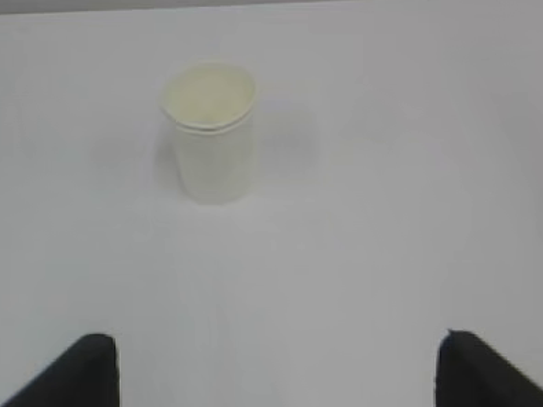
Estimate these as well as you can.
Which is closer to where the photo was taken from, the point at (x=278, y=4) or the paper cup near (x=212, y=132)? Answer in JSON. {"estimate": "paper cup near (x=212, y=132)"}
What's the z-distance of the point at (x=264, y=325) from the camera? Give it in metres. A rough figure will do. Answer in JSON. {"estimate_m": 0.44}
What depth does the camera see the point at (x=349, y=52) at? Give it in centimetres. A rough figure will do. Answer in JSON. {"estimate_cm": 65}
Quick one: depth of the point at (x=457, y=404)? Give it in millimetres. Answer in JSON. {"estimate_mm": 107}
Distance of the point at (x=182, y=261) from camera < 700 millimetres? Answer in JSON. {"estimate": true}
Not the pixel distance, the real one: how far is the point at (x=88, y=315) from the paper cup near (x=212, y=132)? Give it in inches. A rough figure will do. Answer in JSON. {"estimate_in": 6}
